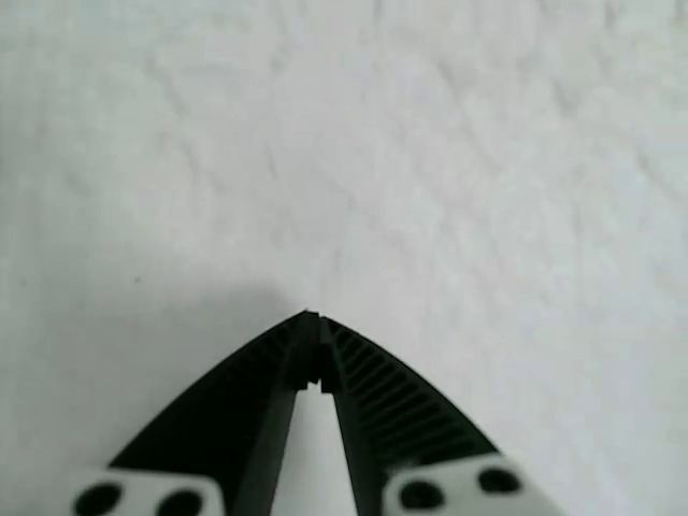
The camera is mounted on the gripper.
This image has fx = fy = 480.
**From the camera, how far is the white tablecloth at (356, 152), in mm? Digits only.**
140

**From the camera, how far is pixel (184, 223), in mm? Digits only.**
137

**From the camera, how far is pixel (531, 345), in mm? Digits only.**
135

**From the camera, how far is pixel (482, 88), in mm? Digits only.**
143

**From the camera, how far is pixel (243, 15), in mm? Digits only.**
144

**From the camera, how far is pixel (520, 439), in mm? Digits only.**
131

